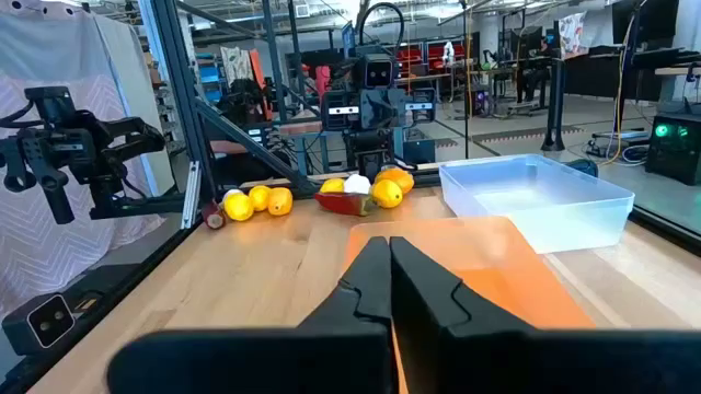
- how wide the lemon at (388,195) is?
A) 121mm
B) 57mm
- B) 57mm
